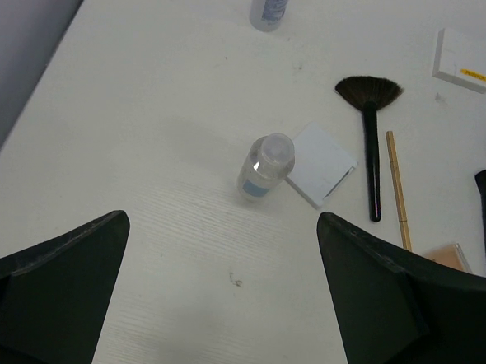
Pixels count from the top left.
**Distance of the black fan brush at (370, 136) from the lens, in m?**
0.389 m from the camera.

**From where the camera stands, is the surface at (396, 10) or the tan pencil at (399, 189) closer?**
The tan pencil at (399, 189) is closer.

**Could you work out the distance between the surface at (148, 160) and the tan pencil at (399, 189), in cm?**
29.2 cm

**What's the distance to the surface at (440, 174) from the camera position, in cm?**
Maybe 40.0 cm.

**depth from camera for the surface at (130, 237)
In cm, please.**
Roughly 33.2 cm.

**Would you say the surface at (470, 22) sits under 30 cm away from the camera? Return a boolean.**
false

